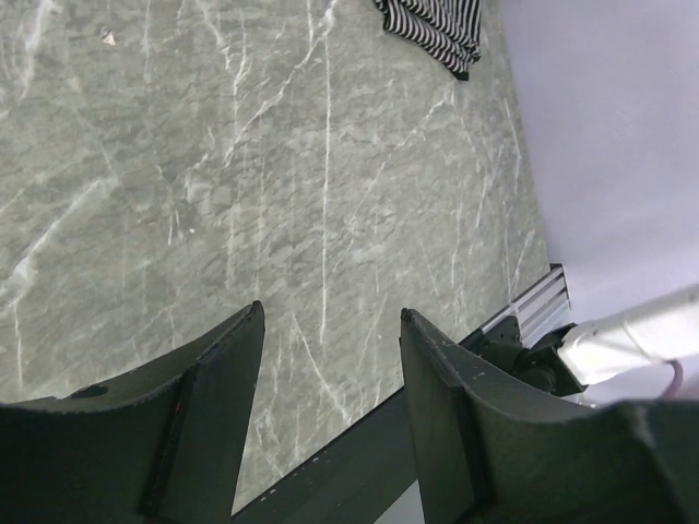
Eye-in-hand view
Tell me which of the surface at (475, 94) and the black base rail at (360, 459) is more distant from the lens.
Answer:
surface at (475, 94)
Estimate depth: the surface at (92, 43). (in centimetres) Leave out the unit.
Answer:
32.1
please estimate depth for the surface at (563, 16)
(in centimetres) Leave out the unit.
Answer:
63.8
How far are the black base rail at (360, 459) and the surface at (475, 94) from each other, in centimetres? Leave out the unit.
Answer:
52.7
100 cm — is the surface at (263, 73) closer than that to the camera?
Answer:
yes
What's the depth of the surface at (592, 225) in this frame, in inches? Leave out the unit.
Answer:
28.3
